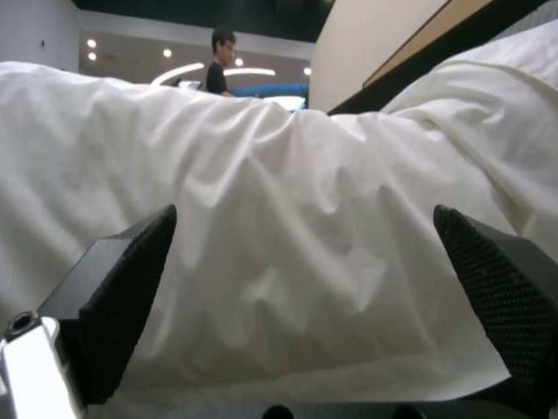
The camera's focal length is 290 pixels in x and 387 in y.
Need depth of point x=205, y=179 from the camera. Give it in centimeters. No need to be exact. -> It's about 28 cm away.
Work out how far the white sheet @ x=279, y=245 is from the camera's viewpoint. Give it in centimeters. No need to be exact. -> Around 28 cm.
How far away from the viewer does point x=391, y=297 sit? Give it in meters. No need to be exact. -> It's roughly 0.28 m from the lens.
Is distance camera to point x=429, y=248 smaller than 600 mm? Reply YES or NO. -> YES
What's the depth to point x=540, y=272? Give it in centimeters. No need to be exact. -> Around 8 cm.
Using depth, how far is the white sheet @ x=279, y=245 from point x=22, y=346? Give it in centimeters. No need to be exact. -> Somewhere around 22 cm.
